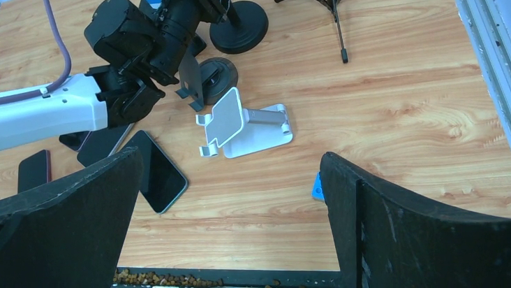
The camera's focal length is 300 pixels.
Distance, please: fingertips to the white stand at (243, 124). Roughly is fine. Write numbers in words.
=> Twenty-three centimetres
